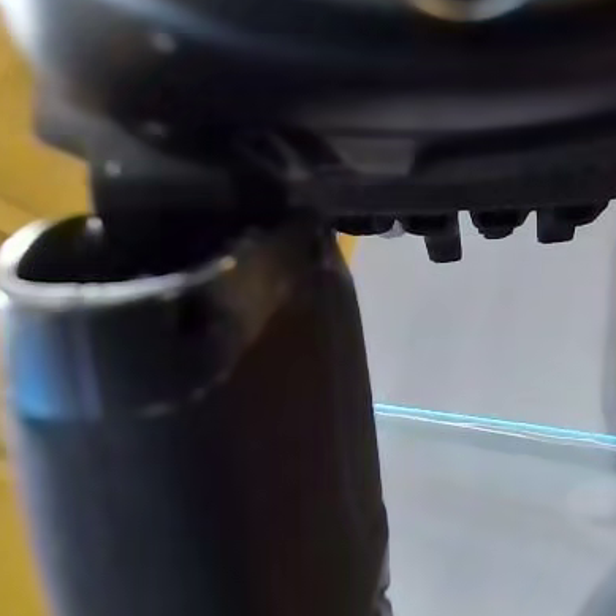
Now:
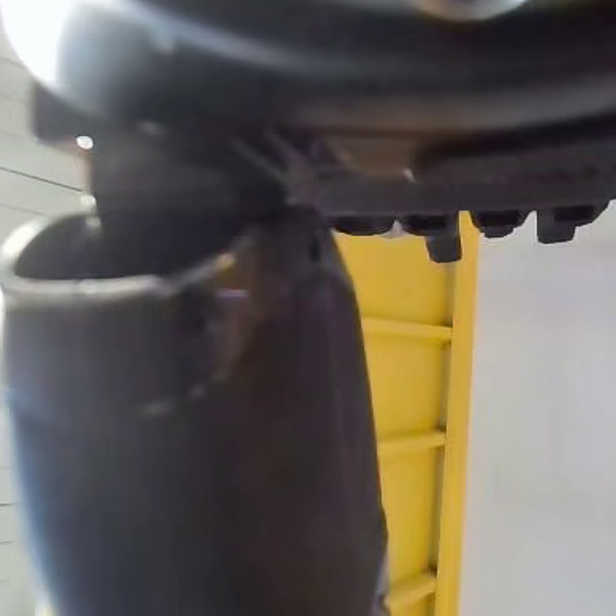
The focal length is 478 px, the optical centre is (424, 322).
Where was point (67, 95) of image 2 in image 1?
moved
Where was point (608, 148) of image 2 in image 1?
on the gripper
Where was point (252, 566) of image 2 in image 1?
on the gripper
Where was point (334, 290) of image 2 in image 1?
on the gripper
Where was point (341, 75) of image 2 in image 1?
moved
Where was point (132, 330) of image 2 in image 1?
on the gripper
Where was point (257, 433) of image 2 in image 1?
on the gripper
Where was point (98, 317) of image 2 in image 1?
on the gripper
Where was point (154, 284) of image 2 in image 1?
on the gripper
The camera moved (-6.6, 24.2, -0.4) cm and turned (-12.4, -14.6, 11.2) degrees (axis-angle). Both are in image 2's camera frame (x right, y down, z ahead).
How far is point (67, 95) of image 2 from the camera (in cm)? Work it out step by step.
Same point in image 1: it moved, so can't triangulate
Estimated depth: about 6.0 cm
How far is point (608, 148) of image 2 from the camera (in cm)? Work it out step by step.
Same point in image 1: it moves with the camera, so can't triangulate
Estimated depth: about 7.4 cm
